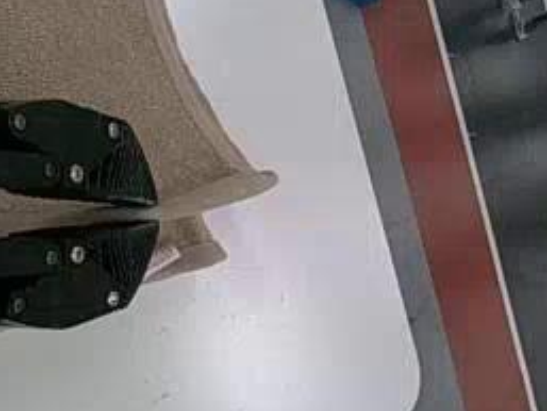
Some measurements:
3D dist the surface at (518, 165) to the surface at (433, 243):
181 centimeters
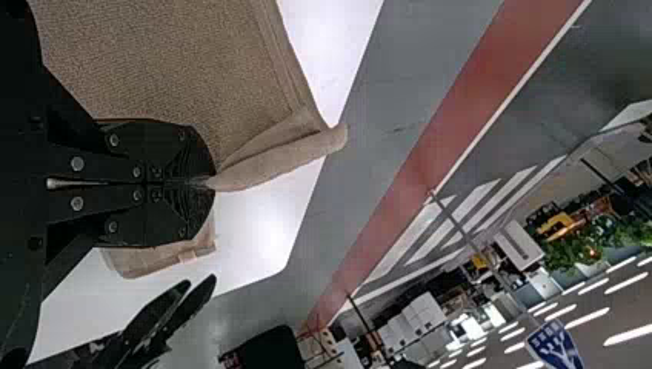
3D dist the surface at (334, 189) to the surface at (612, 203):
1264 centimeters
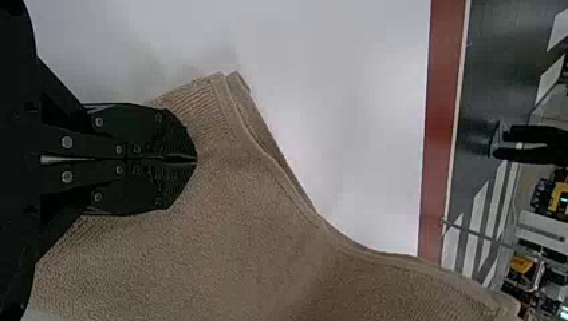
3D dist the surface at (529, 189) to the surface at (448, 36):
538 centimeters
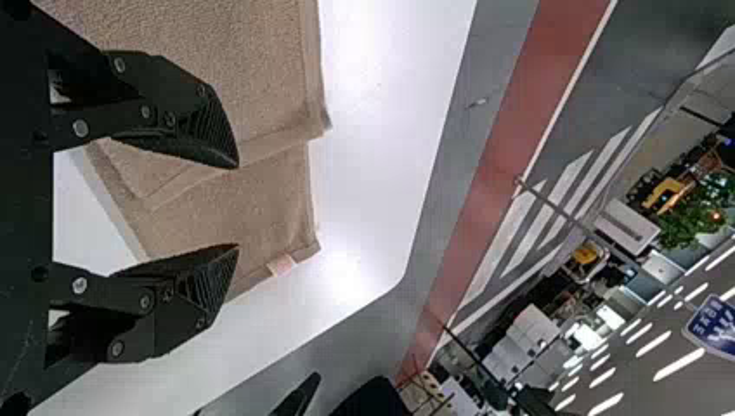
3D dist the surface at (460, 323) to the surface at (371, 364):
216 centimeters
